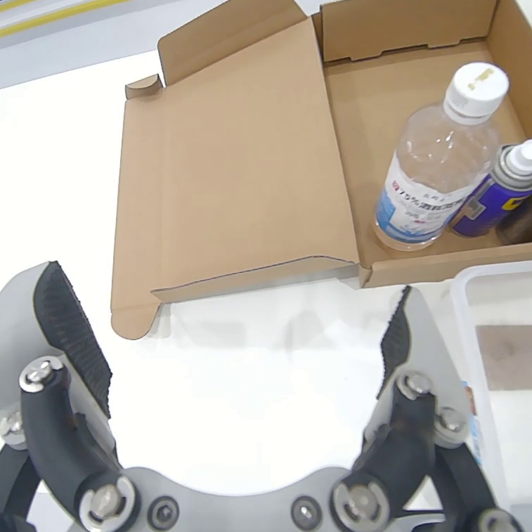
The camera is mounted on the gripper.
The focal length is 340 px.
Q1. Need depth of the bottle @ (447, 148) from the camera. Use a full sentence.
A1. Looking through the camera, the bottle @ (447, 148) is about 8.4 inches away.

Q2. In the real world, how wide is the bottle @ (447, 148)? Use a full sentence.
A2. The width across the bottle @ (447, 148) works out to 2.5 inches.

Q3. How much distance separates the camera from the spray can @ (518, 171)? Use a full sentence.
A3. The distance from the camera to the spray can @ (518, 171) is 9.6 inches.

